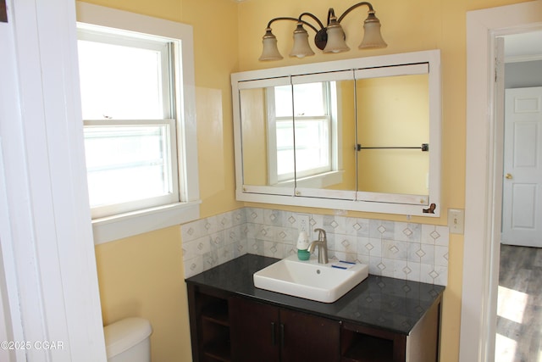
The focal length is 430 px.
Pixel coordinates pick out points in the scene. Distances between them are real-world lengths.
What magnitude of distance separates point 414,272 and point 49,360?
195 cm

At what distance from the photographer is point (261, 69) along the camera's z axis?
2588 mm

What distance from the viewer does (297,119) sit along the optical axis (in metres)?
2.50

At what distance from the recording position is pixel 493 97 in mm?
2023

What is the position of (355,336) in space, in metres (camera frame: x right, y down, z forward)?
(0.41, 0.76, 2.08)

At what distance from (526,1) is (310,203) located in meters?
1.42

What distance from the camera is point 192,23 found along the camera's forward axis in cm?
239

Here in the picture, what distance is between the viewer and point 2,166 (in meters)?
0.65

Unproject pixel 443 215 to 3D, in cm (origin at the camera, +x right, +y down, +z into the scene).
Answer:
(87, 18, 217)

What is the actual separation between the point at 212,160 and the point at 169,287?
77cm

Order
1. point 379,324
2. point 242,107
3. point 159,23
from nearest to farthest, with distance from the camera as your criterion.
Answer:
1. point 379,324
2. point 159,23
3. point 242,107

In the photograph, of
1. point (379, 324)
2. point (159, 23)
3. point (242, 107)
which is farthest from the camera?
point (242, 107)

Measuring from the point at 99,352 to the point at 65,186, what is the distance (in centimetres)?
32

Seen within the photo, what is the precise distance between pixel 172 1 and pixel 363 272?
5.82 ft

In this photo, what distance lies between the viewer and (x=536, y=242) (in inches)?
218

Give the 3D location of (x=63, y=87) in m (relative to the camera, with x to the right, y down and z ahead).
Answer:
(-0.35, -0.16, 0.72)

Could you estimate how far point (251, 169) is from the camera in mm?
2705

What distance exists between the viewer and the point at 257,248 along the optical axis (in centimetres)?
286

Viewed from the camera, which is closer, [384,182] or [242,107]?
[384,182]

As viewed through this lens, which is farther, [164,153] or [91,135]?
[164,153]

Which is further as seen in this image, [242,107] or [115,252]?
[242,107]

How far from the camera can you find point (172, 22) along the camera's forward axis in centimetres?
225

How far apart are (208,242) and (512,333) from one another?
253 centimetres
